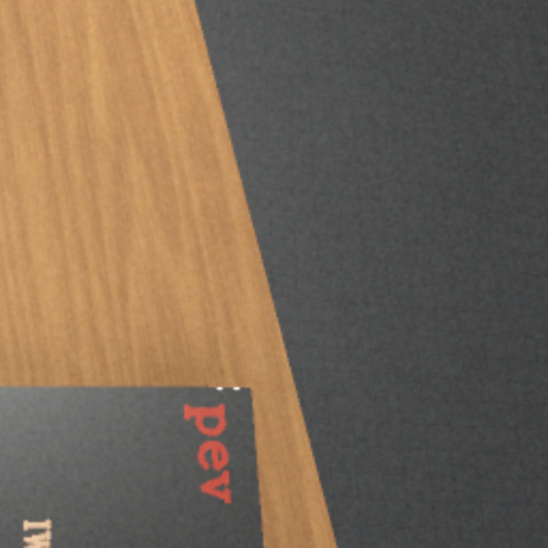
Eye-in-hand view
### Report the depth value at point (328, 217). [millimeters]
Around 313 mm.

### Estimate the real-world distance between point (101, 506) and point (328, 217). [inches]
Looks like 5.3 in.

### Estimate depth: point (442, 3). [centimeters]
Point (442, 3) sits about 37.2 cm away.

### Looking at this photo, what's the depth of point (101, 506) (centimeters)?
Looks like 23.4 cm.

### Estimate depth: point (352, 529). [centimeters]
The camera is 26.8 cm from point (352, 529).

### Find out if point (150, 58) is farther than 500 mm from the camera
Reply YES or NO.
NO.

